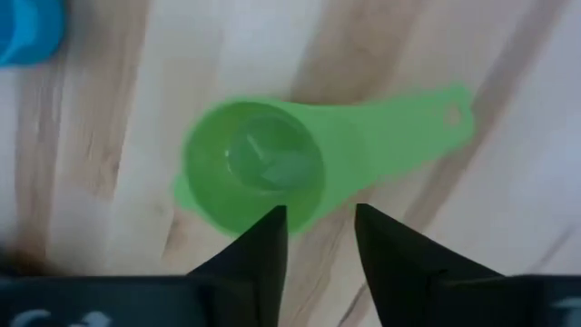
claw tip to the green cup near (277, 153) distance = 6.5 centimetres
the light blue cup near (31, 17) from fingertips, gripper axes = Left 13.3 centimetres; up 7.4 centimetres; forward 5.5 centimetres
